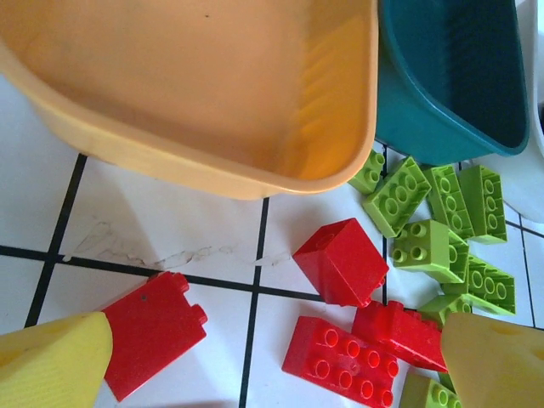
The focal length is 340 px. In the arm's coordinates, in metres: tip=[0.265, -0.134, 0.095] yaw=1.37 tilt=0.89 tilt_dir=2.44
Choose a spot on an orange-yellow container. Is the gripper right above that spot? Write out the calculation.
Orange-yellow container: pixel (233, 98)
Where the gripper would land: (202, 319)
Gap right in the image ≈ 0.018 m
Gap up in the image ≈ 0.126 m
Image right, in the arm's axes = (cos(yaw), sin(yaw)) = (cos(1.37), sin(1.37)) = (0.199, 0.980)
Image up, in the arm's axes = (-sin(yaw), cos(yaw)) = (-0.980, 0.199)
Move = gap right * image right + gap up * image up = 0.018 * (0.199, 0.980) + 0.126 * (-0.980, 0.199) = (-0.120, 0.043) m
Goal = tip + move = (0.265, -0.134) + (-0.120, 0.043) = (0.145, -0.091) m
Length of the move = sqrt((-0.120)^2 + 0.043^2) = 0.127 m
Lined up (within 0.02 m)? 0.127 >= 0.02, so no
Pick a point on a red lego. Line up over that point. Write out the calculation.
Red lego: pixel (341, 261)
Where the gripper would land: (202, 319)
Gap right in the image ≈ 0.074 m
Gap up in the image ≈ 0.028 m
Image right, in the arm's axes = (cos(yaw), sin(yaw)) = (cos(1.37), sin(1.37)) = (0.199, 0.980)
Image up, in the arm's axes = (-sin(yaw), cos(yaw)) = (-0.980, 0.199)
Move = gap right * image right + gap up * image up = 0.074 * (0.199, 0.980) + 0.028 * (-0.980, 0.199) = (-0.013, 0.078) m
Goal = tip + move = (0.265, -0.134) + (-0.013, 0.078) = (0.252, -0.056) m
Length of the move = sqrt((-0.013)^2 + 0.078^2) = 0.079 m
Lined up to begin with (within 0.02 m)? 0.079 >= 0.02, so no
